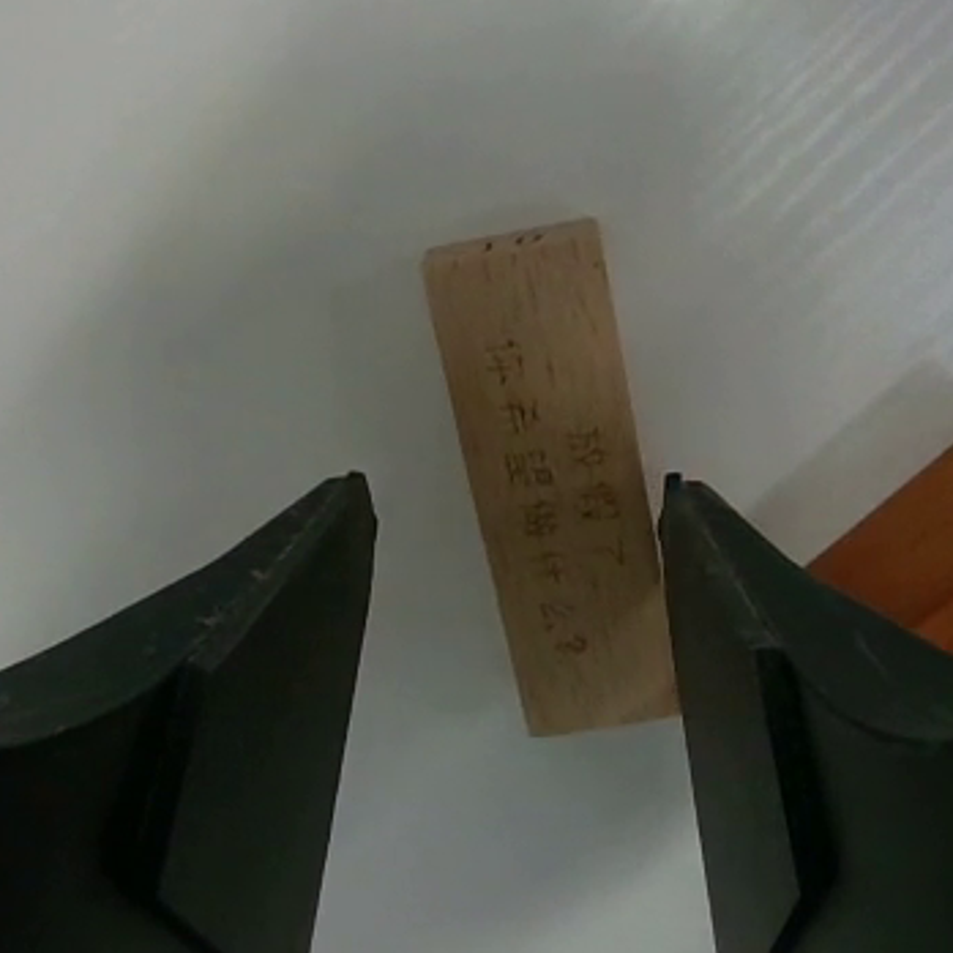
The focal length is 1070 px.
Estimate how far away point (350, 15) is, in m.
0.14
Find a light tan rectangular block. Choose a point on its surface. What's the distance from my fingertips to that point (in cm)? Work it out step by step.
Where the fingertips would meet: at (510, 500), depth ≈ 14.9 cm
Light tan rectangular block: at (522, 304), depth ≈ 14.7 cm
Ahead = object depth - fingertip depth = 14.7 - 14.9 = -0.2 cm
Right of the fingertips ≈ 0.2 cm
Down from the fingertips ≈ -2.7 cm
Total distance = √(ahead² + right² + down²) = √((-0.2)² + 0.2² + (-2.7)²) = 2.7 cm
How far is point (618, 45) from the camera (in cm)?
14.5
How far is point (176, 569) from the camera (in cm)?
16.7
